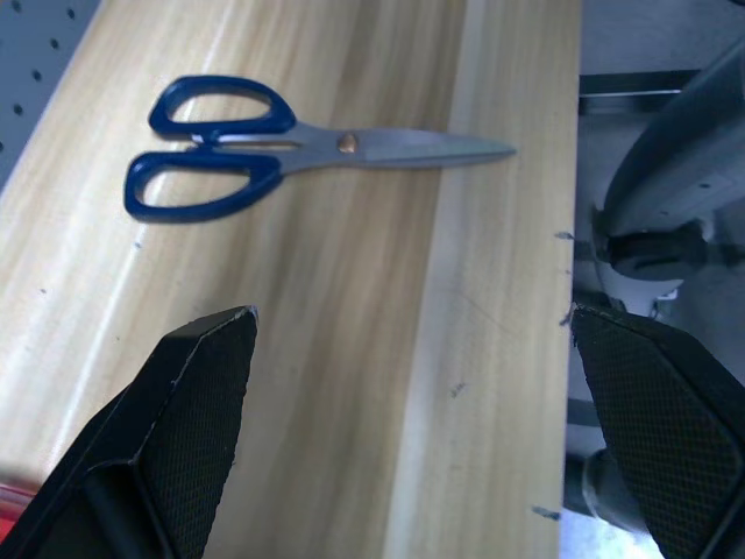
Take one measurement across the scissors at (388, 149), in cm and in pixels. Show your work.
True size: about 15.6 cm
Edge pixels: (186, 149), (513, 149)
Apparent size = 513 - 186 = 327 px
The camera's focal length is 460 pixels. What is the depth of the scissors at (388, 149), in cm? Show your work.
Distance from the camera = focal length * true size / apparent size = 460 * 15.6 / 327 = 21.9 cm
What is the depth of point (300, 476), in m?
0.172
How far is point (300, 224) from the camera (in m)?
0.211
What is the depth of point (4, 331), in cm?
21.3
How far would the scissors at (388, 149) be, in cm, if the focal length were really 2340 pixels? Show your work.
Distance from the camera = focal length * true size / apparent size = 2340 * 15.6 / 327 = 111.6 cm
